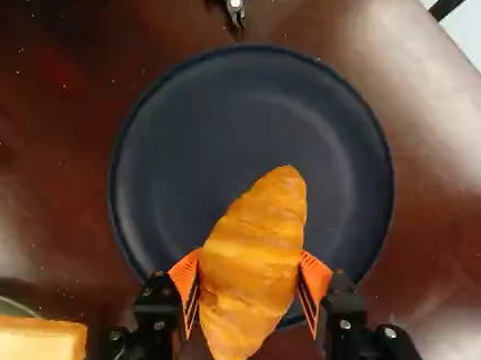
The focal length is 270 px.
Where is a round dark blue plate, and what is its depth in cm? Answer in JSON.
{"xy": [202, 129], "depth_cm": 24.1}
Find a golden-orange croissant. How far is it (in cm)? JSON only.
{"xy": [252, 263], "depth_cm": 15.2}
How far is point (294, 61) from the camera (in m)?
0.227
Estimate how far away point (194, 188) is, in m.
0.247
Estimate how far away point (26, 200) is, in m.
0.252
